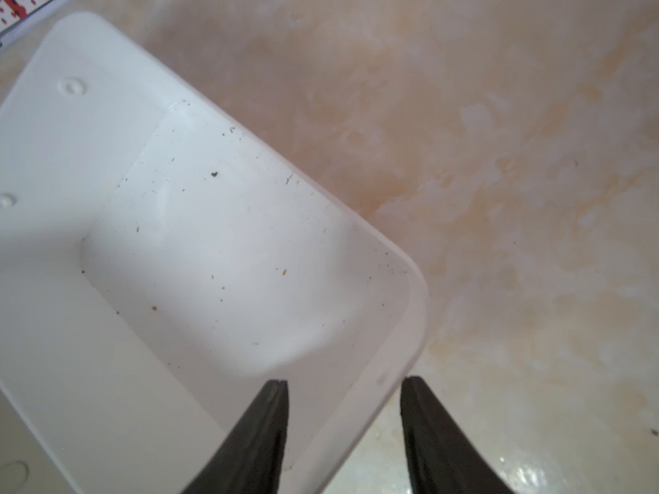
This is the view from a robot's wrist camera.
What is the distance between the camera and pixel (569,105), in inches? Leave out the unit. 4.9
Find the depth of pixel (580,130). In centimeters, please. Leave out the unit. 12.3
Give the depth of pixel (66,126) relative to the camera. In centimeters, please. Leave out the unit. 13.8
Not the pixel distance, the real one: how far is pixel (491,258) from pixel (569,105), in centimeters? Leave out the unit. 7.7
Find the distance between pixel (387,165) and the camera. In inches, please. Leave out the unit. 5.6
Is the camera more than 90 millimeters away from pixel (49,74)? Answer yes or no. Yes
